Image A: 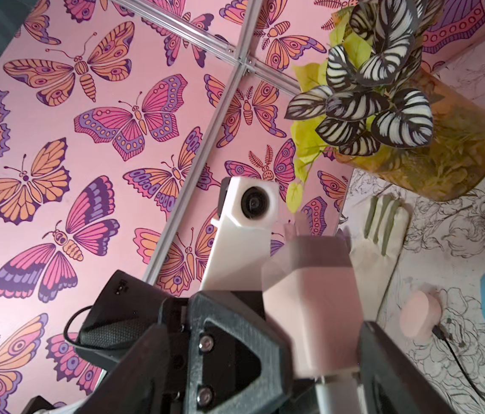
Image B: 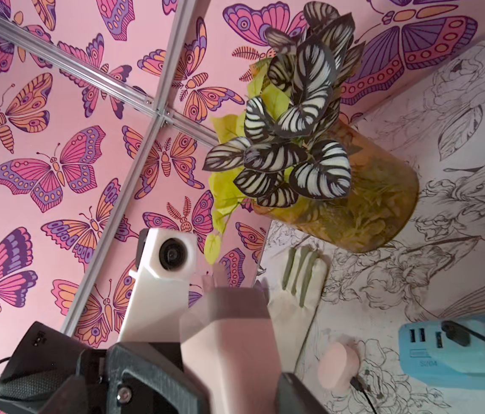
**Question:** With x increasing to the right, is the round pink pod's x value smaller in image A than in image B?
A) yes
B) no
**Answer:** B) no

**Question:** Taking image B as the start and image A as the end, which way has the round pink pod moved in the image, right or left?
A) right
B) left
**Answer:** A) right

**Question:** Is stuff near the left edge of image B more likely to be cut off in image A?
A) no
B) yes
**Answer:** A) no

